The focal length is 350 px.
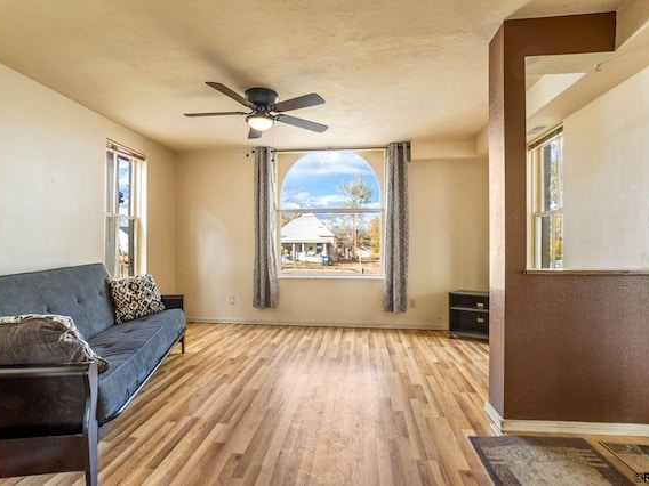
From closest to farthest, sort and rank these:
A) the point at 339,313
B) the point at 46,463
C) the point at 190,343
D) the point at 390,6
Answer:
the point at 46,463 → the point at 390,6 → the point at 190,343 → the point at 339,313

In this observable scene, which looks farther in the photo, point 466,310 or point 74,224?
point 466,310

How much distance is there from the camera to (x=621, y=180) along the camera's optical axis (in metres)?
2.69

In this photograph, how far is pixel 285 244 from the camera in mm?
5308

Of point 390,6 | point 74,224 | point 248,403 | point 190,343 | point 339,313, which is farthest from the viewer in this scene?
point 339,313

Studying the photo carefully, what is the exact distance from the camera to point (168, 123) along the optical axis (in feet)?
13.1

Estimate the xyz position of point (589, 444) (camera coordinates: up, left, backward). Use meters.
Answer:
(-1.16, -1.52, -2.07)

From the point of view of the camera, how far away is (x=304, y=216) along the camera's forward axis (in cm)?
522

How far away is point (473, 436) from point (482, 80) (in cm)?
268

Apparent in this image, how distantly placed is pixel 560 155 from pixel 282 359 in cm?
344

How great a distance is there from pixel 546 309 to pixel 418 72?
1.97 m

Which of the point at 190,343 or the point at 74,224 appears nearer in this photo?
the point at 74,224

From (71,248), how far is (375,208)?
3.65 metres

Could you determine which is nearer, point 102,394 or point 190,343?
point 102,394

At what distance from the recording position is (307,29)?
2.22 metres

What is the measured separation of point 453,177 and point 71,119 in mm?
4467

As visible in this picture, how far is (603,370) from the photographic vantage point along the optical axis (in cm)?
217

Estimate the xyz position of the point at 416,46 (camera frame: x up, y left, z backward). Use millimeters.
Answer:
(1348, -627, -2437)

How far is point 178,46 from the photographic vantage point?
94.2 inches

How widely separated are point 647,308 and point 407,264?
2.82 m

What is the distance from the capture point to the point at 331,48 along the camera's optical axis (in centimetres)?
245

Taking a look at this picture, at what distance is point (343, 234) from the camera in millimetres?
5180

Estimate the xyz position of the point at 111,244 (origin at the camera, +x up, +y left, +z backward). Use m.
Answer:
(-0.02, 2.46, -4.03)
